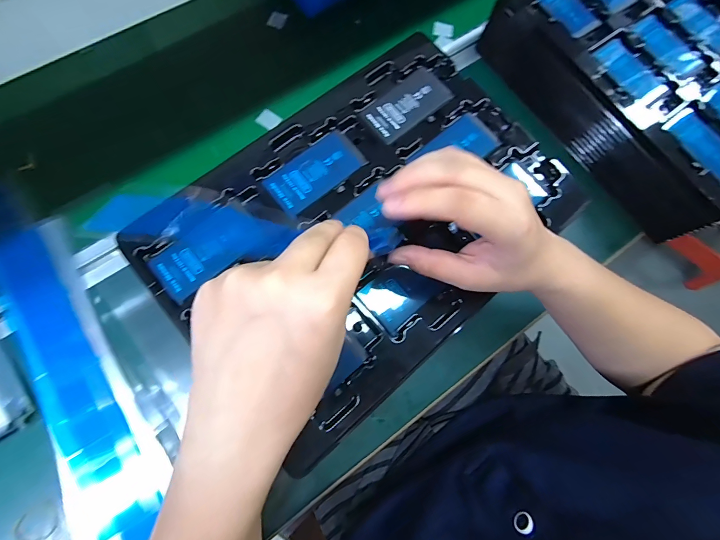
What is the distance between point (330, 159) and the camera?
0.304m

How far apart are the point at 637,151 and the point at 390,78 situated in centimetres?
27.2

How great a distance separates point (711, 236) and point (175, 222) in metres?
1.680

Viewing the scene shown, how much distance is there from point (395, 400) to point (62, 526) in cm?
31.8

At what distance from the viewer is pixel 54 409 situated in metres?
0.323

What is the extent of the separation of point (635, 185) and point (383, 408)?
37.1 centimetres

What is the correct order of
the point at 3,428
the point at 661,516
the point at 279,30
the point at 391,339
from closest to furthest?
the point at 661,516, the point at 391,339, the point at 3,428, the point at 279,30

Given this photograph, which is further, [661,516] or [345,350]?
[345,350]

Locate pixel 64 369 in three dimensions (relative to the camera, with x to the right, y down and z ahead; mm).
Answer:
(-279, 94, 330)

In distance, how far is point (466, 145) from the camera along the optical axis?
31.7cm

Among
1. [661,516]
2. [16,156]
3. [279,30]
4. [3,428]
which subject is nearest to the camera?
[661,516]

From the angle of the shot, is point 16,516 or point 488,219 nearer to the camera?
point 488,219

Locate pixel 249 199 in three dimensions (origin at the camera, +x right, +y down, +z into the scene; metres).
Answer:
(-0.091, -0.058, 0.288)

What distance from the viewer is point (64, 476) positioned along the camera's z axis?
1.015 feet

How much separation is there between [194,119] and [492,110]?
0.357m

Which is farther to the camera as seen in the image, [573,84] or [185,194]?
[573,84]

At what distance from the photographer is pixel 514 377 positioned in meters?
0.426

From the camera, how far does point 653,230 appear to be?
399 millimetres

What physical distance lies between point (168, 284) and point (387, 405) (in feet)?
0.753

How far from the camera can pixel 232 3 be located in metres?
0.437

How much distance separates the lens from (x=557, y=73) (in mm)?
393

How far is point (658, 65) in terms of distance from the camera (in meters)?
0.380

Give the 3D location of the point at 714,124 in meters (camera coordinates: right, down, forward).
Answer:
(0.371, -0.153, 0.365)
